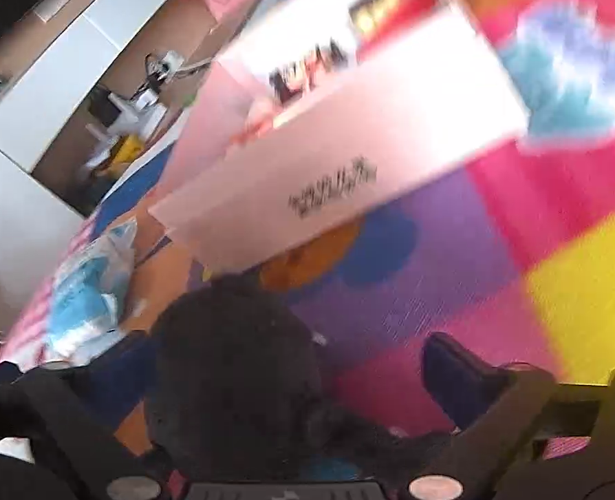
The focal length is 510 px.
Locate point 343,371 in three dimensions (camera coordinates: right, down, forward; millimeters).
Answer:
(16, 53, 219)

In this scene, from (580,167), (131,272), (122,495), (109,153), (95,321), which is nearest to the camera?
(122,495)

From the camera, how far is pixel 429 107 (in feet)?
0.702

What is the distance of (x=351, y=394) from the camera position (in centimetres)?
20.9

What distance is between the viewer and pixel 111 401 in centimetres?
10.7

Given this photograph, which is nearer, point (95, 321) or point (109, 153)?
point (95, 321)

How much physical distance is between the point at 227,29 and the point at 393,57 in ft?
6.855

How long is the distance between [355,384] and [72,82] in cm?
151.3

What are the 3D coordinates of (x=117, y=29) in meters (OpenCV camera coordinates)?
(-0.645, -0.746, 1.557)

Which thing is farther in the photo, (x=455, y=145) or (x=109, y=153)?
(x=109, y=153)

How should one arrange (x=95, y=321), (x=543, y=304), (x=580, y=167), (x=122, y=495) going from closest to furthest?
1. (x=122, y=495)
2. (x=543, y=304)
3. (x=580, y=167)
4. (x=95, y=321)

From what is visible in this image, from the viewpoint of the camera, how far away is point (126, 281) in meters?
0.415

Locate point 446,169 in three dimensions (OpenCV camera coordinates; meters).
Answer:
(0.067, -0.038, 0.239)

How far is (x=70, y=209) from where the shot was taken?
1.332 m

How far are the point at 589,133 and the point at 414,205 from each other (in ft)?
0.307

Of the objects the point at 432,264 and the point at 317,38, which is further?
the point at 317,38

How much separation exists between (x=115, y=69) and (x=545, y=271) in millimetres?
2032

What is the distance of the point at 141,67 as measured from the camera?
1964mm

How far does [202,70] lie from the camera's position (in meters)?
1.873

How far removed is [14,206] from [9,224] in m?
0.053

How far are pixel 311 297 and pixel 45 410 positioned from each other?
19.5 cm

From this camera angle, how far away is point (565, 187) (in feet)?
0.637

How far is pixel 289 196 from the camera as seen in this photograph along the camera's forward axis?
0.257m
